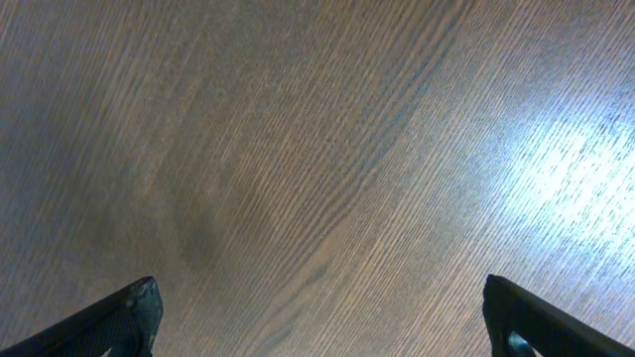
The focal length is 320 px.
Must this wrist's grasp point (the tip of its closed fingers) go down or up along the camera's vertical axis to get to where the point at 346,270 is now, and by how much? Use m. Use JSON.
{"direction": "down", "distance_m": 0.026}

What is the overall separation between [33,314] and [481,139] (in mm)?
339

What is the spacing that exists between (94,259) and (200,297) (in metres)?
0.083

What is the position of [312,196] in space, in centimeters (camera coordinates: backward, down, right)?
(-21.0, 1.3, -0.2)

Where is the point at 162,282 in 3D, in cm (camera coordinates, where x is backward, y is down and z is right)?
(-22.6, 7.4, -10.7)

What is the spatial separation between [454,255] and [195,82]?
201 millimetres

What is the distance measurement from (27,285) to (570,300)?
1.230 feet

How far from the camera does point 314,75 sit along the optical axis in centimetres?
20.2

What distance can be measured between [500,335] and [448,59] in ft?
0.527

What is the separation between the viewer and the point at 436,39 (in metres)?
0.193

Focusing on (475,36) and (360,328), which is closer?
(475,36)

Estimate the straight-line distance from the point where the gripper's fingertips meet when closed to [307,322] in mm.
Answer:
139

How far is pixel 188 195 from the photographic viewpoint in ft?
0.715

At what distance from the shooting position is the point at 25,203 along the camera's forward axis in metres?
0.231

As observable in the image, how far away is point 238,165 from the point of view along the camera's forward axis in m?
0.212

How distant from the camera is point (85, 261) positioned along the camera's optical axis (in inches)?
9.06

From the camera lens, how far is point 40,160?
22.7 cm

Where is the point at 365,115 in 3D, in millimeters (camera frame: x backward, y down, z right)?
(-201, -39, 32)

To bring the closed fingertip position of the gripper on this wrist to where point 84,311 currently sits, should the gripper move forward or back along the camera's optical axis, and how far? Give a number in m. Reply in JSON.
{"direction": "back", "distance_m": 0.022}

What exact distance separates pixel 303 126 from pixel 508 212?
139mm

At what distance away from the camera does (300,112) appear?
0.205 m

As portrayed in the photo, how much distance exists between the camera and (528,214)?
0.198 m

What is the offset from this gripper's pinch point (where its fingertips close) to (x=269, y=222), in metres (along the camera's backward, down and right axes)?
(-0.119, -0.005, -0.030)

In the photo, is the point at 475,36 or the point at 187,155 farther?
the point at 187,155
